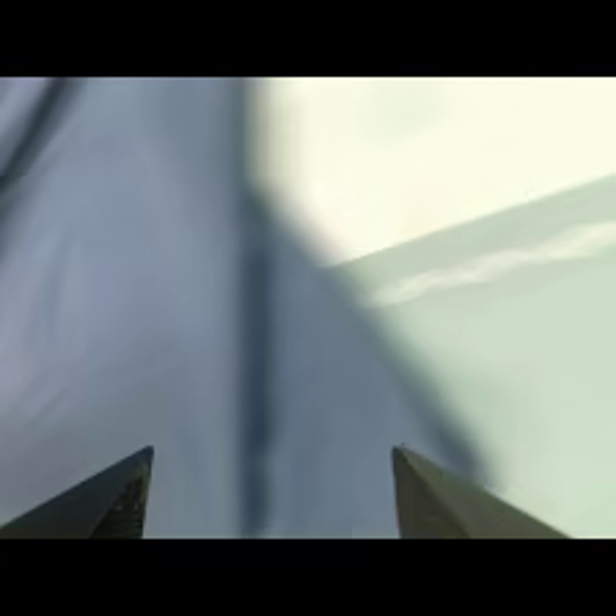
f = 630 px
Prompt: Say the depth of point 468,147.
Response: Approximately 9.4 in

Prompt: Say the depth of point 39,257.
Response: Approximately 19.5 in

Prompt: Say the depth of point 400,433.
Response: Approximately 11.1 in

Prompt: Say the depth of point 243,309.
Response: Approximately 13.5 in

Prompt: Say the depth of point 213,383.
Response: Approximately 14.7 in

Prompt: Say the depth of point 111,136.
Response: Approximately 15.8 in

